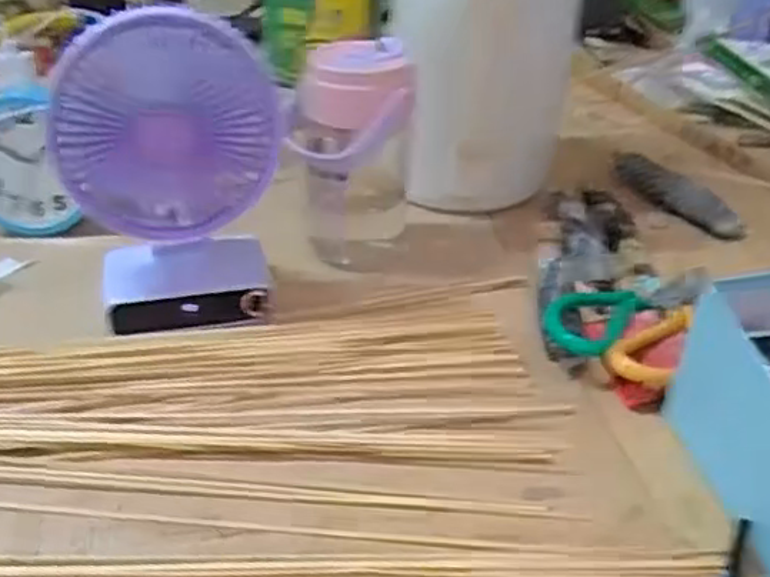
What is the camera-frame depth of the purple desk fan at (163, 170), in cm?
59.5
